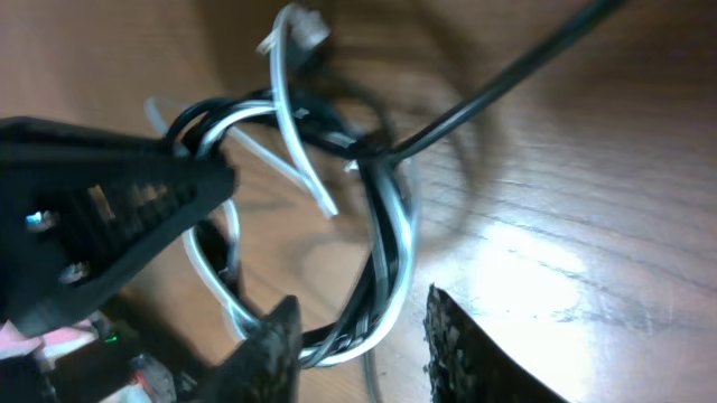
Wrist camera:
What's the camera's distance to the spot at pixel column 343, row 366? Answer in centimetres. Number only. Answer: 24.3
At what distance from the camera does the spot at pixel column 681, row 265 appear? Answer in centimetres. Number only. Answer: 12.4
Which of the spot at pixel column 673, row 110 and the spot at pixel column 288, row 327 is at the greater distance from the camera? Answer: spot at pixel column 673, row 110
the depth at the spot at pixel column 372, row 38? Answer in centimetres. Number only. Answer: 16.7
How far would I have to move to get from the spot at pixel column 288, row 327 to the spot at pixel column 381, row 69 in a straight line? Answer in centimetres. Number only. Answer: 12.4
